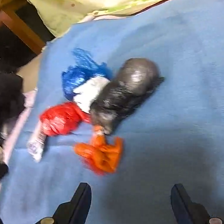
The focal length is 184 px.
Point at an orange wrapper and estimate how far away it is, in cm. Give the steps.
Location: (101, 154)
Opposite edges: (86, 165), (117, 137)
Size in the image = sqrt((117 - 86)**2 + (165 - 137)**2) = 42 px
Actual size ~ 5.3 cm
Depth = focal length * actual size / size in the image = 184 * 5.3 / 42 = 23.2 cm
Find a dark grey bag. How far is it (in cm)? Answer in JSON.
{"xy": [126, 89], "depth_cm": 22.5}
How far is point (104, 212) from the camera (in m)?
0.193
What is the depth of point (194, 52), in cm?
24.9
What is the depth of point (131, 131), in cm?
23.7
